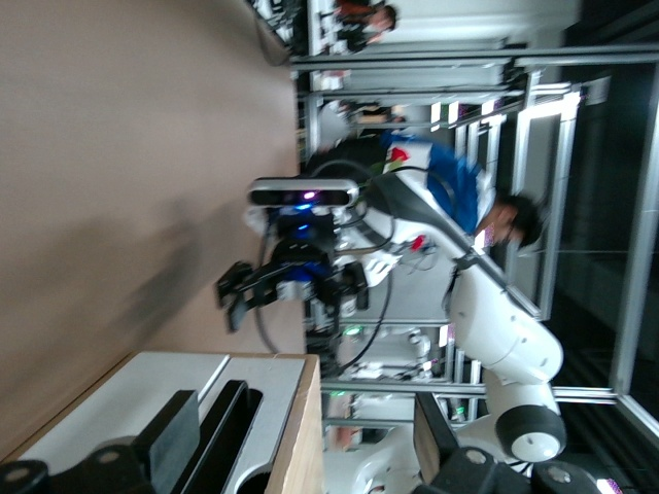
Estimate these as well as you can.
According to the wrist camera, the handle at (x=221, y=432) sits relative to the claw's center line at 7.3 centimetres down.
The approach depth from the fingertips to the handle at (x=221, y=432) is about 10.4 centimetres.
Centering the tool tip on the handle at (x=221, y=432) calls for a sideways translation of 6.7 centimetres to the left.
